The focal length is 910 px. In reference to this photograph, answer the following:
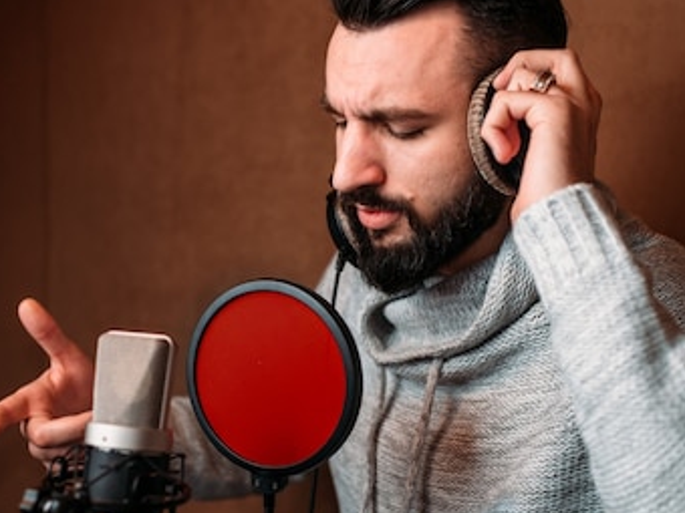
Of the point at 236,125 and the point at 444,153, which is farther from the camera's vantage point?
the point at 236,125

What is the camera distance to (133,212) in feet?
6.05

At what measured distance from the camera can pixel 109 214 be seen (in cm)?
185

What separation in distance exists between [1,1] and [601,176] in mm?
1221

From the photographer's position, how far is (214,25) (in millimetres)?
1806

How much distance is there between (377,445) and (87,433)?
63 centimetres

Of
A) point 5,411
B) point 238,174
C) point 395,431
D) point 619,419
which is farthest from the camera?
point 238,174

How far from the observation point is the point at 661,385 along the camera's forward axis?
0.91 metres

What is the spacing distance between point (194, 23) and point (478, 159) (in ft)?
2.81

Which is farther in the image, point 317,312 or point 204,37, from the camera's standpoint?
point 204,37

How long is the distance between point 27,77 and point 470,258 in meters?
1.03

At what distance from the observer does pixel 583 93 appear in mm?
1159

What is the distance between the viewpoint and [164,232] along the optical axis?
183 cm

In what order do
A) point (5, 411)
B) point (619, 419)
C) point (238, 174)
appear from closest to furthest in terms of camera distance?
point (619, 419), point (5, 411), point (238, 174)

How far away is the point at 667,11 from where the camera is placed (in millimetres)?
1530

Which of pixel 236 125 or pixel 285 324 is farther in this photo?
pixel 236 125

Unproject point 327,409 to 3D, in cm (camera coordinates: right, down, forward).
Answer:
(-2, 16, 93)

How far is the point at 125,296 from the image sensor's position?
185 centimetres

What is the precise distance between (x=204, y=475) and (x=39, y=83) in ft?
2.97

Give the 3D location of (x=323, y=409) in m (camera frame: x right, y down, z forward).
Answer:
(-0.02, 0.16, 0.93)

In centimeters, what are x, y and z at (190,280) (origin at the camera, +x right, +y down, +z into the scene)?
(-31, 5, 183)

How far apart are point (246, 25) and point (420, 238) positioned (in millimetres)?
701

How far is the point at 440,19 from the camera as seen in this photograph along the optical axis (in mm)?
1318
